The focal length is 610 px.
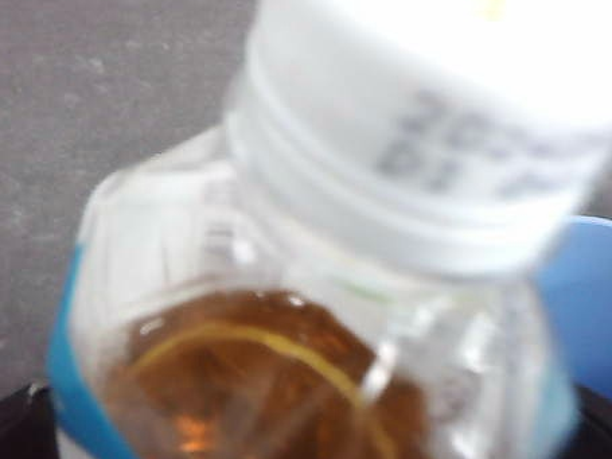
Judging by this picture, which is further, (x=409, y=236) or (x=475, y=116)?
(x=475, y=116)

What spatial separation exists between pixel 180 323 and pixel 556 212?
1.005 ft

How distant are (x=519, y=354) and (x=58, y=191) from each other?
217 millimetres

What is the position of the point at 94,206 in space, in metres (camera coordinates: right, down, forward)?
(-0.099, -0.011, 0.286)

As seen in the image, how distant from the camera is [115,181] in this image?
1.000 feet

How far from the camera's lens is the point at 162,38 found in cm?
39.4

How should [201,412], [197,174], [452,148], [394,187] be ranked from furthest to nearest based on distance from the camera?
1. [452,148]
2. [394,187]
3. [197,174]
4. [201,412]

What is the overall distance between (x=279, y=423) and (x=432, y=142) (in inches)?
10.12

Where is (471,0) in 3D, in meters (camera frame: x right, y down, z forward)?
(0.110, -0.152, 0.410)

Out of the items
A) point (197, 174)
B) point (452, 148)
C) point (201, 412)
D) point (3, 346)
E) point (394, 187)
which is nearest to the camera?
point (201, 412)

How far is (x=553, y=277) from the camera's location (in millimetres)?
203

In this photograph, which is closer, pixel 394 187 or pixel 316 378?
pixel 316 378

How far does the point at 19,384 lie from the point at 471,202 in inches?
8.89

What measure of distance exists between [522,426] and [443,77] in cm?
23.4

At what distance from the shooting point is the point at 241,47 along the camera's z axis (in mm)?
410

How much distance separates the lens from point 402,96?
1.150 ft

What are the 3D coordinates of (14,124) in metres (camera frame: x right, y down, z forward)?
(-0.149, -0.053, 0.312)

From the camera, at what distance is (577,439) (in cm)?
10.0

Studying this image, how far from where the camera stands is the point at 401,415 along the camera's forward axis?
5.24 inches

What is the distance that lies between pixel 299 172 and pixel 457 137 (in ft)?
0.339

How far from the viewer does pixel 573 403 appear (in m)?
0.102

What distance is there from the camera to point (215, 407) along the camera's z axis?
117 millimetres

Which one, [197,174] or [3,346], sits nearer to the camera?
[3,346]
